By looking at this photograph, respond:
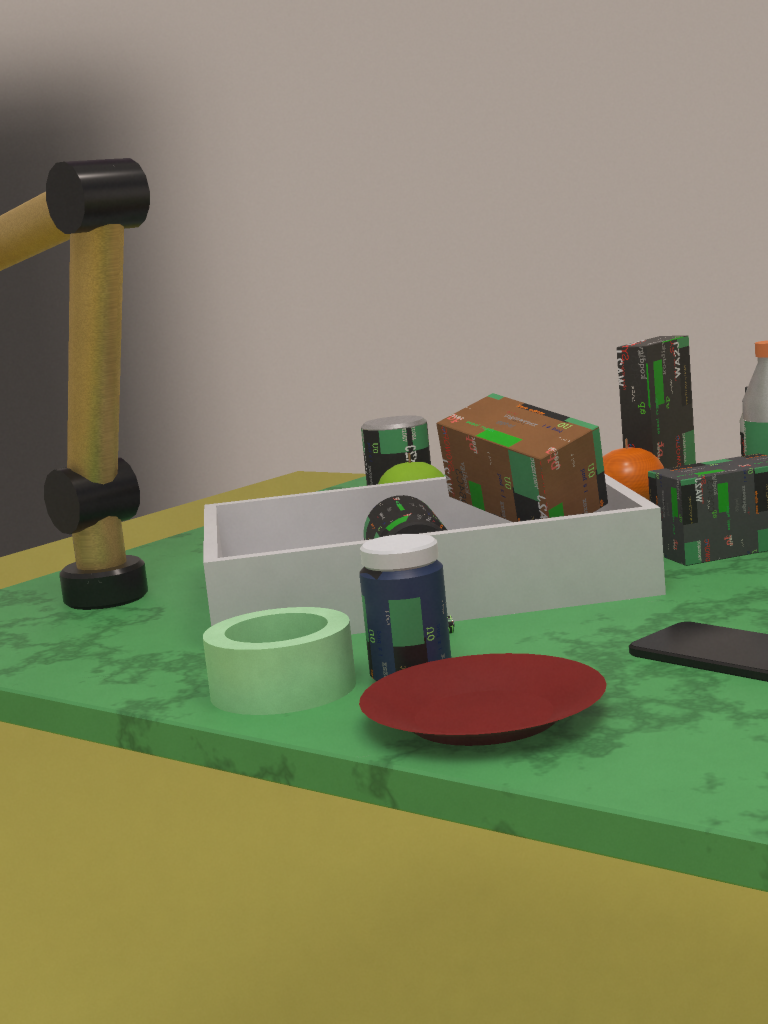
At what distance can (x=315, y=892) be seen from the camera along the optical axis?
9.393 ft

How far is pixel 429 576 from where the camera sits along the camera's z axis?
105.2 cm

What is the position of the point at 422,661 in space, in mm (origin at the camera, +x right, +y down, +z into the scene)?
(28, 107, 1058)

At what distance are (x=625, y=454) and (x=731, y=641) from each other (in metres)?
0.479

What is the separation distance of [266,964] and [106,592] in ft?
4.654

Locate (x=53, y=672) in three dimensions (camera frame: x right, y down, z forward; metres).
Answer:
(-0.267, 0.130, 1.196)

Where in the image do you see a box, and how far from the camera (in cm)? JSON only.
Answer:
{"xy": [712, 508], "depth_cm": 133.0}

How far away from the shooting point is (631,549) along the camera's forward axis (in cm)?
123.5

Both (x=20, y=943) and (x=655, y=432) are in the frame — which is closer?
(x=655, y=432)

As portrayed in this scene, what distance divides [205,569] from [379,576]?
0.664 ft

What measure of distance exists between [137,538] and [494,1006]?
4266 mm

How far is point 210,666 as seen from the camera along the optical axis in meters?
1.064

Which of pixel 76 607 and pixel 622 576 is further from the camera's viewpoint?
pixel 76 607

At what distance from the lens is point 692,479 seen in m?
1.320

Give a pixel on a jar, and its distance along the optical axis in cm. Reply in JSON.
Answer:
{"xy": [403, 603], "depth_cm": 104.8}

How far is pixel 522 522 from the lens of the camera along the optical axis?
1.227 meters

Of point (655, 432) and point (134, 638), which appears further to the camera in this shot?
point (655, 432)

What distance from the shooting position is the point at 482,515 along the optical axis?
4.827 ft

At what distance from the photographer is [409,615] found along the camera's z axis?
1050mm
